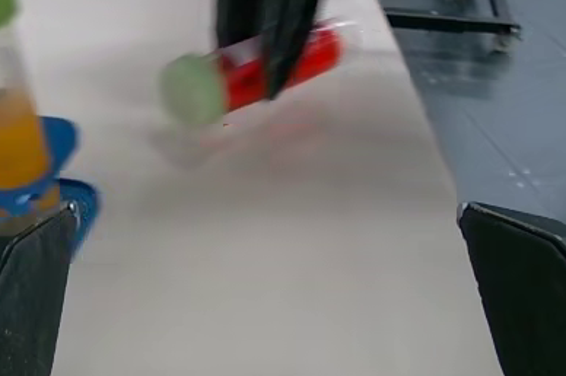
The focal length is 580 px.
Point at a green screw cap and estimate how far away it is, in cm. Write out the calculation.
Position in the image: (196, 98)
Edge pixels: (184, 56), (201, 123)
Span in the image = sqrt((201 - 184)**2 + (123 - 56)**2) = 69 px
Actual span ~ 3.3 cm
Distance from the camera = focal length * actual span / span in the image = 580 * 3.3 / 69 = 27.7 cm
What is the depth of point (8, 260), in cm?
7.2
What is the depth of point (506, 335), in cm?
8.5
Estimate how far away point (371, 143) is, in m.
0.30
